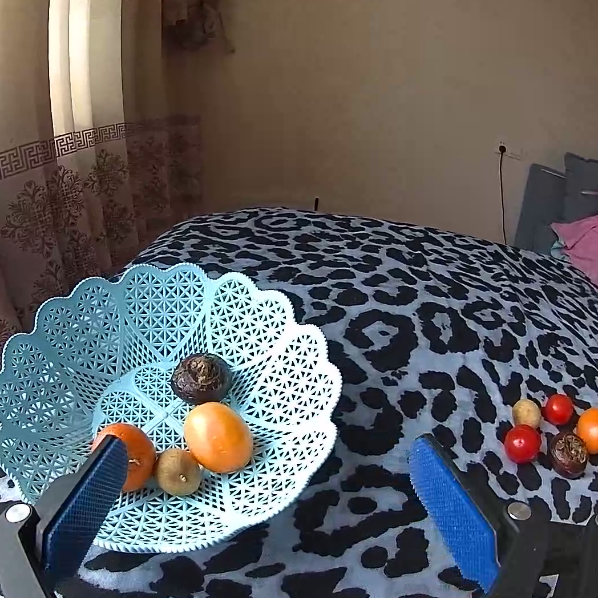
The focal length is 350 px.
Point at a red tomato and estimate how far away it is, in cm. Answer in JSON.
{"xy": [521, 441], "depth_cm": 19.7}
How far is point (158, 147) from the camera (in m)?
1.151
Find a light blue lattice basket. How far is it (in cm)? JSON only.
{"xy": [96, 361], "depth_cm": 24.7}
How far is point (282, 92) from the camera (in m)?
1.314
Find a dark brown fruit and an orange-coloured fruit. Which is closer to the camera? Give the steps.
Dark brown fruit: at (201, 379), depth ≈ 23.1 cm
Orange-coloured fruit: at (219, 441), depth ≈ 19.1 cm
Compare the depths: 19.1 < 23.1
Closer: orange-coloured fruit
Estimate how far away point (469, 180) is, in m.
1.397
